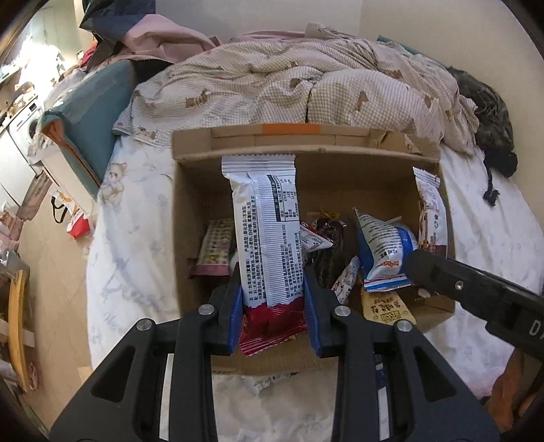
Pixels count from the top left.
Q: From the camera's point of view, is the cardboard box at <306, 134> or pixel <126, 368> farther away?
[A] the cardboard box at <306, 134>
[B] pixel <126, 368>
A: [A] the cardboard box at <306, 134>
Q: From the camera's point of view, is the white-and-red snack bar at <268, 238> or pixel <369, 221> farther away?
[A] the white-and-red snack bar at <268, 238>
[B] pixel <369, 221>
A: [B] pixel <369, 221>
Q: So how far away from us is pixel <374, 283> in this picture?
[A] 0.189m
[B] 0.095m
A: [A] 0.189m
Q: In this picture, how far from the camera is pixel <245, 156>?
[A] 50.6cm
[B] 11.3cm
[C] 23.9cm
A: [B] 11.3cm
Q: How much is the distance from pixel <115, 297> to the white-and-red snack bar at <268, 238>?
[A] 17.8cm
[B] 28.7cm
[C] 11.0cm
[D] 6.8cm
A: [B] 28.7cm
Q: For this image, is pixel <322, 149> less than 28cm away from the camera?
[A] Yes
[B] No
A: [A] Yes
